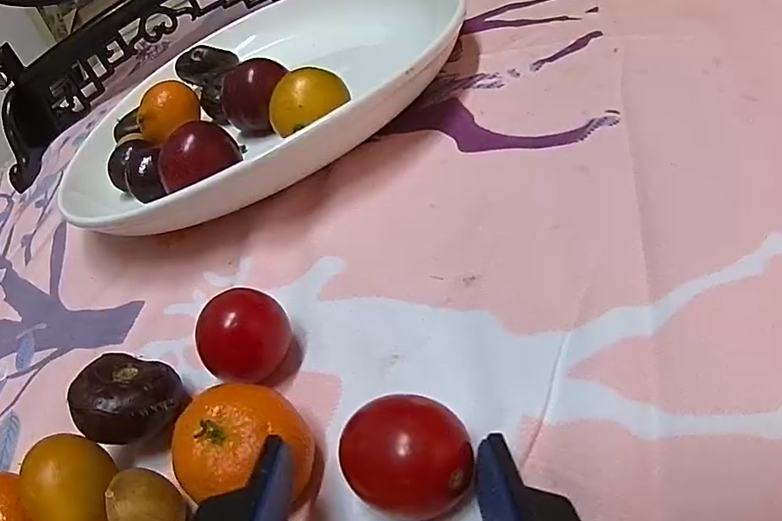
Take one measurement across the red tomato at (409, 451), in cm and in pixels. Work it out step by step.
Real size ≈ 2.8 cm
Edge pixels: (385, 513), (430, 398)
Size in pixels = √((430 - 385)² + (513 - 398)²) = 123 px
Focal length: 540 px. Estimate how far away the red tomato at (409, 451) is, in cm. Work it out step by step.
Depth = focal length · real size / size in pixels = 540 · 2.8 / 123 = 12.3 cm
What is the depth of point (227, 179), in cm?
19.1
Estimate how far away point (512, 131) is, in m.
0.209
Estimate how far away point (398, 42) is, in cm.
28.9
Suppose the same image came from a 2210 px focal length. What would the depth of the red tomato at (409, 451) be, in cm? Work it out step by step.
Depth = focal length · real size / size in pixels = 2210 · 2.8 / 123 = 50.3 cm
